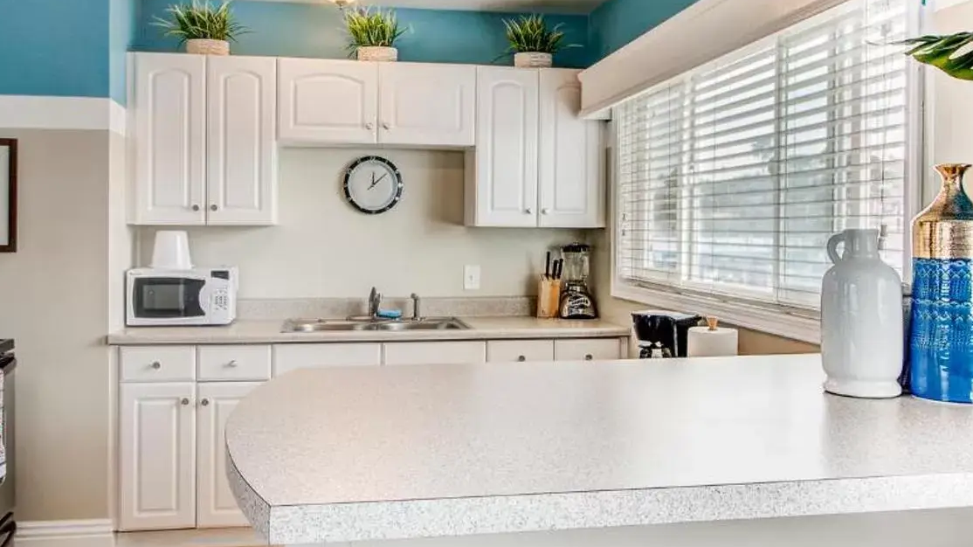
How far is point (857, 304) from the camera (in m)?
1.41
